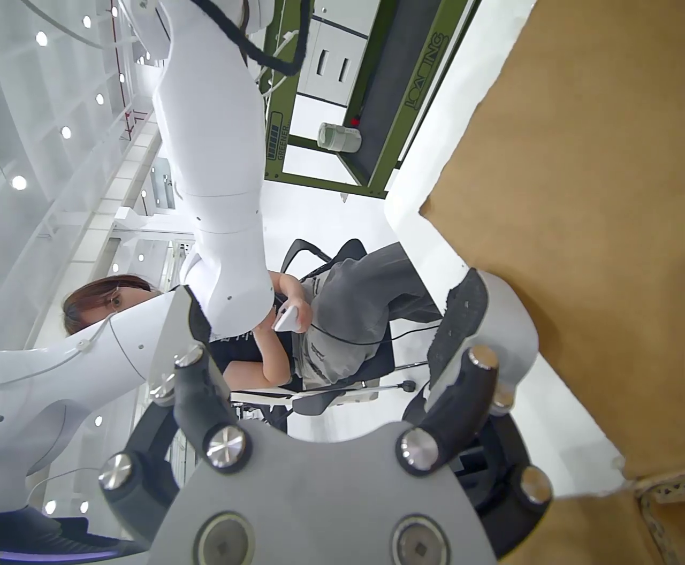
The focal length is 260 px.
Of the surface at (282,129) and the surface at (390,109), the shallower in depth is the surface at (282,129).
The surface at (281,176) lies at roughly 68.6 cm from the camera.
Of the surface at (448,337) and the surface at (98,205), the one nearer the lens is the surface at (448,337).
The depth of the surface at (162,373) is 8.0 cm.
